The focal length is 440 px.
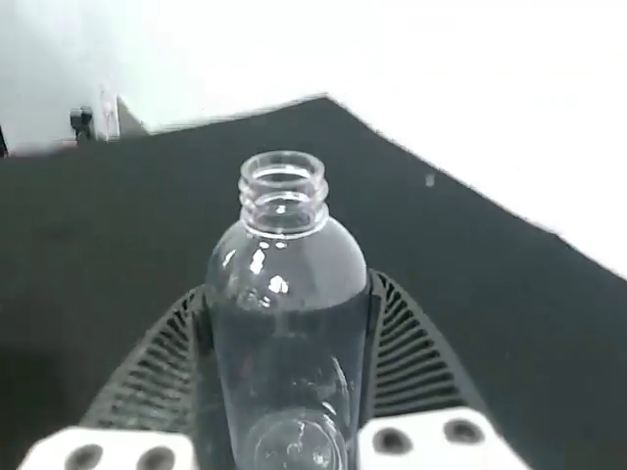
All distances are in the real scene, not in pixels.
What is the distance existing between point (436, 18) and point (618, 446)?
1.188 feet

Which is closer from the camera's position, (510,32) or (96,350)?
(96,350)

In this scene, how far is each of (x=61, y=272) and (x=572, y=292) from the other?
0.34 meters

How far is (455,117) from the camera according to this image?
432mm

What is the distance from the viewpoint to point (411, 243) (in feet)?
1.11

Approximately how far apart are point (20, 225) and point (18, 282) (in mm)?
57

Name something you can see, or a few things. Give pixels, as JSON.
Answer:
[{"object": "uncapped bottle", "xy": [285, 255]}]

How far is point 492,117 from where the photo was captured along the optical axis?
0.40 m

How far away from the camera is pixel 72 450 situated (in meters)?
0.07

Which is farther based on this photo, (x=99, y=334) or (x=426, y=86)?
(x=426, y=86)

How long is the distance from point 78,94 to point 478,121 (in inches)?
54.26

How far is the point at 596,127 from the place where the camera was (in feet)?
1.13

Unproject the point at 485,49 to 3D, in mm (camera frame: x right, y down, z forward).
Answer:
(155, -156, 389)

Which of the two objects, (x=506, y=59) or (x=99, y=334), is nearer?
(x=99, y=334)

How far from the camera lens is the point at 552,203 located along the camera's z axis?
386mm

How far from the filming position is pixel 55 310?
24.6 centimetres

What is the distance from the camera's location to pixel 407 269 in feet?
1.03

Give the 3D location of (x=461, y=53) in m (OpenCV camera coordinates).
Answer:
(0.140, -0.160, 0.407)
